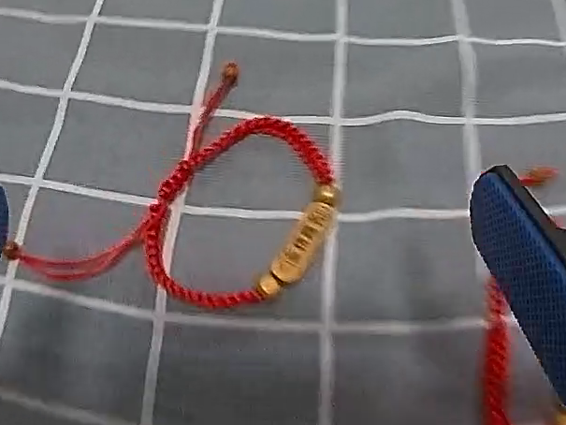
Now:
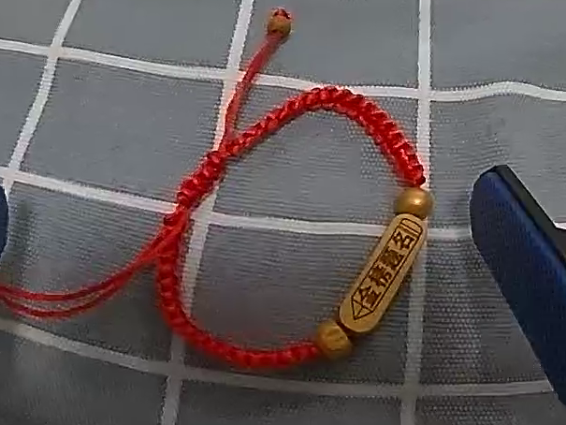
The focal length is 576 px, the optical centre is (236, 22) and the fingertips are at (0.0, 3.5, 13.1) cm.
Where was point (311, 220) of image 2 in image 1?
[253, 209]
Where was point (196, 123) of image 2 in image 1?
[172, 143]
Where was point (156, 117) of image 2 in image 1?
[142, 140]
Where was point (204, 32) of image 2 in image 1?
[176, 79]
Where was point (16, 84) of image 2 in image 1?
[36, 118]
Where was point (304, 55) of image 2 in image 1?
[249, 95]
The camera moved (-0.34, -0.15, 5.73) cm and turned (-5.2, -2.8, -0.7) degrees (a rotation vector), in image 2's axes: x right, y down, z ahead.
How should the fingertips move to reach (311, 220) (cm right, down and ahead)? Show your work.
Same point in image 1: (253, 209)
Lens distortion: small
With the camera's turn undone = (253, 209) rotated by (5.2, 2.8, 0.7) degrees = (279, 153)
Parallax in y = 153 − 220 = -67 px
Pixels from centre = 153 − 22 = 131 px
Depth = (focal length × move down − pixels from centre × move ahead) / parallax = (576 × (-0.15) − 131 × 5.73) / (-67) = (-86.4 − 750.63) / (-67) = -837.03 / (-67) = 12.5 cm
Right of the camera ≈ 1.7 cm
Down from the camera ≈ 4.5 cm
Offset = (right, down, depth) − fingertips = (1.7, 4.5, 12.5) − (0.0, 3.5, 13.1) = (1.7, 1.0, -0.6) cm
If I closed now, would that point be between the fingertips? yes
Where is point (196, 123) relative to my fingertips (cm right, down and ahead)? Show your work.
Same point in image 1: (172, 143)
Lens distortion: small
With the camera's turn undone = (172, 143) rotated by (5.2, 2.8, 0.7) degrees = (200, 88)
Parallax in y = 88 − 123 = -35 px
Pixels from centre = 88 − 22 = 66 px
Depth = (focal length × move down − pixels from centre × move ahead) / parallax = (576 × (-0.15) − 66 × 5.73) / (-35) = (-86.4 − 378.18) / (-35) = -464.58 / (-35) = 13.3 cm
Right of the camera = (x − centre x) × depth / focal length = (196 − 236) × 13.3 / 576 = -0.9 cm
Down from the camera = (y − centre y) × depth / focal length = (123 − 22) × 13.3 / 576 = 2.3 cm
Offset = (right, down, depth) − fingertips = (-0.9, 2.3, 13.3) − (0.0, 3.5, 13.1) = (-0.9, -1.2, 0.2) cm
If I closed now, would that point be between the fingertips? maybe
